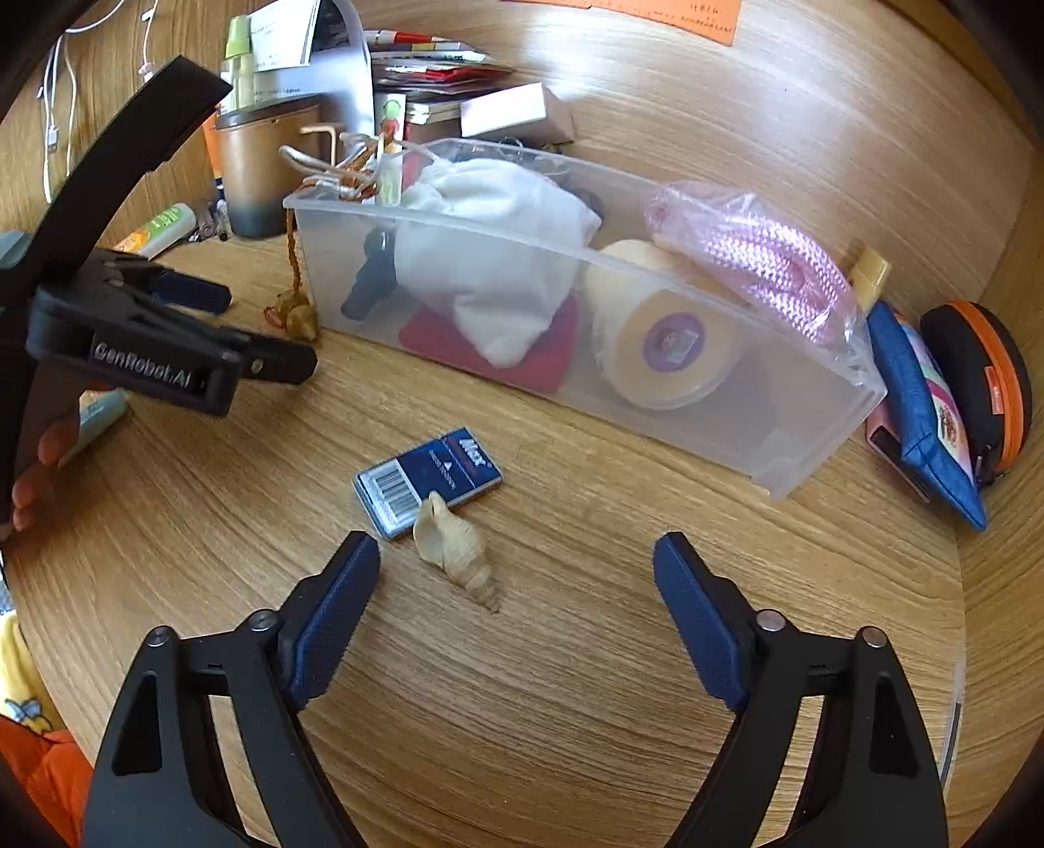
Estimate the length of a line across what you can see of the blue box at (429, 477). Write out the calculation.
Physical size ≈ 4.9 cm
Opposite edges: (365, 512), (484, 449)
Size in the image = √((484 - 365)² + (512 - 449)²) = 135 px
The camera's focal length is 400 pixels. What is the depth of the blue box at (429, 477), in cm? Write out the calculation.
Distance = focal length × physical size / size in the image = 400 × 4.9 / 135 = 14.5 cm
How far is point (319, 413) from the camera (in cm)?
15.8
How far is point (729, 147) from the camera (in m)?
0.237
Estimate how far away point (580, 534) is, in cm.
14.1
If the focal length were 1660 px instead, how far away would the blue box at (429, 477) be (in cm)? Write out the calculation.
Distance = focal length × physical size / size in the image = 1660 × 4.9 / 135 = 60.3 cm
